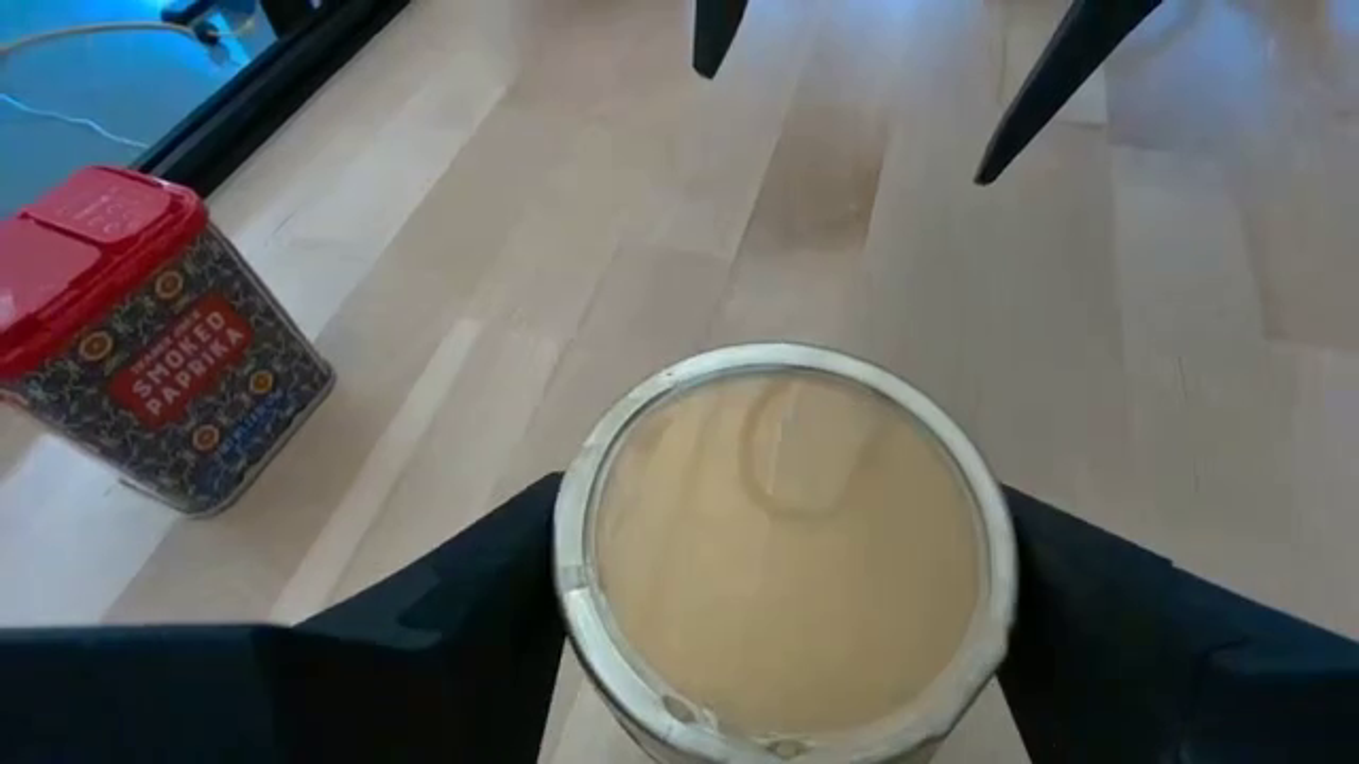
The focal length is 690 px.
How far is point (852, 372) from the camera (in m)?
0.096
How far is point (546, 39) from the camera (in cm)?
37.1
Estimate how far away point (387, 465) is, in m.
0.223
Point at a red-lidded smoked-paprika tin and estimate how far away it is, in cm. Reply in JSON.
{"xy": [153, 338], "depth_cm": 18.2}
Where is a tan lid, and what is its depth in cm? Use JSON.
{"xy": [780, 557], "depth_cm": 8.5}
